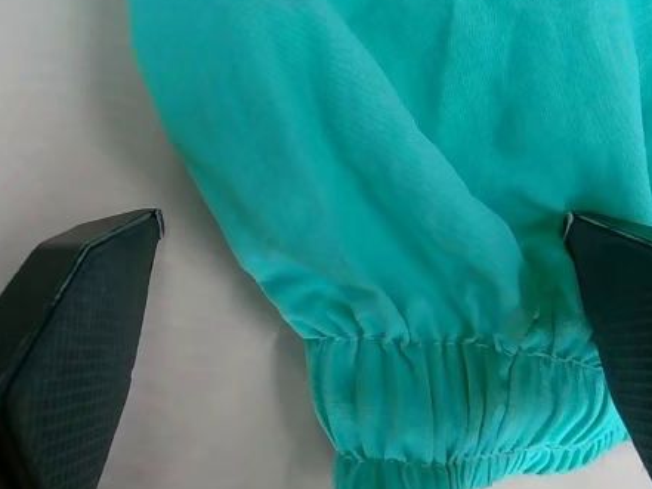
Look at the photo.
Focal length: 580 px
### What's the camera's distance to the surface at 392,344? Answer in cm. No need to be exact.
~10 cm

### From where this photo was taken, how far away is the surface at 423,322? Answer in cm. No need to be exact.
~10 cm

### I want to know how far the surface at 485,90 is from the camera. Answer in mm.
~94 mm

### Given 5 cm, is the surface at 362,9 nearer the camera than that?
no

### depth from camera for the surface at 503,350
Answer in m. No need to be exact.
~0.10 m

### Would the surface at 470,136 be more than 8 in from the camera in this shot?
no

